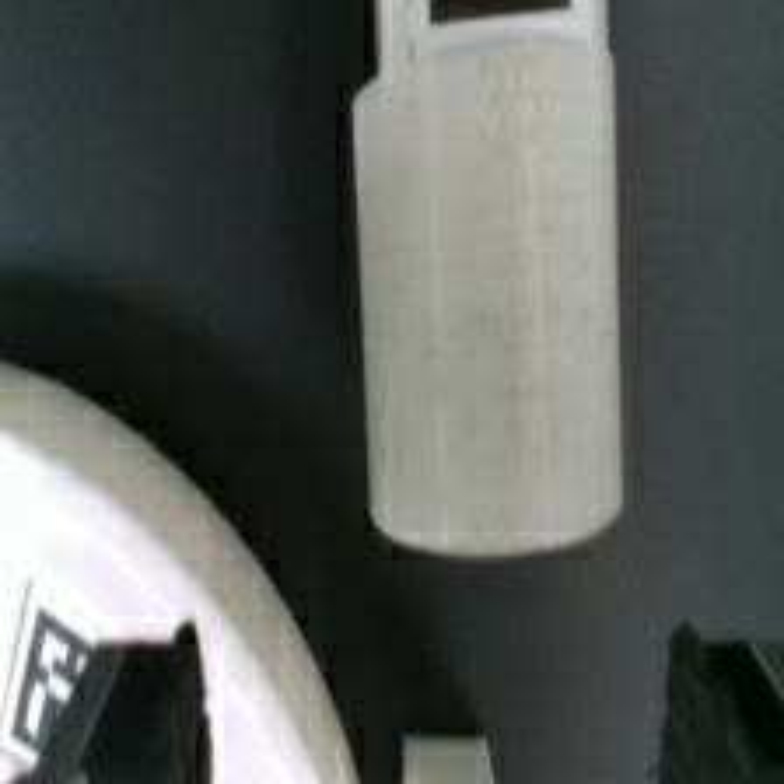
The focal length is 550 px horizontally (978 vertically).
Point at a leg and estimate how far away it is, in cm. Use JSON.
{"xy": [491, 299], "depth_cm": 7.3}
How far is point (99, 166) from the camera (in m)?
0.110
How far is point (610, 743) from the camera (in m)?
0.136
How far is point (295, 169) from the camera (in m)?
0.112
